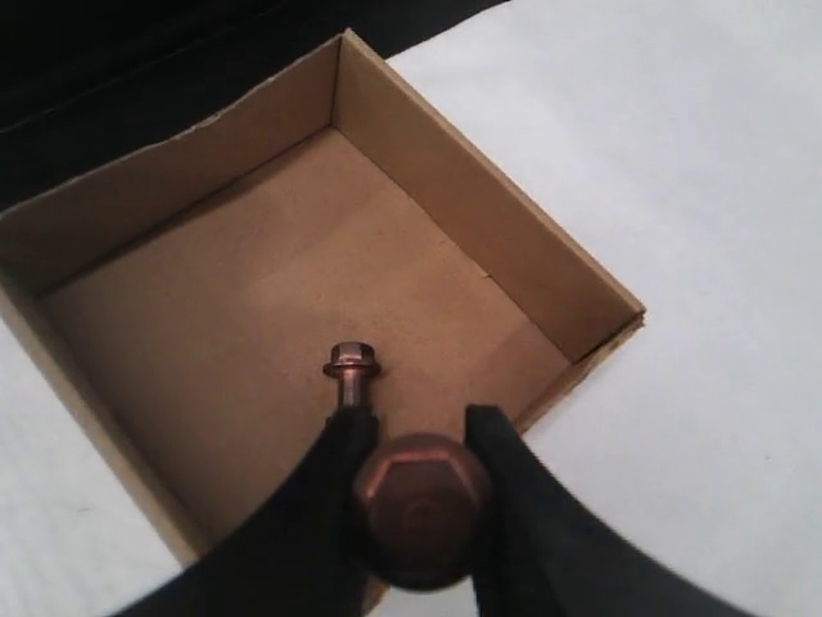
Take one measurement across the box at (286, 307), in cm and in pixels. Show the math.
True span ≈ 14.9 cm
Edge pixels: (76, 418), (517, 187)
Span in pixels = sqrt((517 - 76)^2 + (418 - 187)^2) = 498 px
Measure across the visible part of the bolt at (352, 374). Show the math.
True span ≈ 1.5 cm
Edge pixels: (337, 380), (378, 365)
Span in pixels = sqrt((378 - 337)^2 + (380 - 365)^2) = 44 px
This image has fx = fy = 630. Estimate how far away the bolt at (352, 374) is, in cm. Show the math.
Distance from the camera = focal length * true span / span in pixels = 630 * 1.5 / 44 = 21.5 cm
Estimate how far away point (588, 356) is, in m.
0.219
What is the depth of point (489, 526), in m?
0.087
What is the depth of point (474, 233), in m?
0.246
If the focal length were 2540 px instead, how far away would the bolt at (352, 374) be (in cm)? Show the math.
Distance from the camera = focal length * true span / span in pixels = 2540 * 1.5 / 44 = 86.6 cm
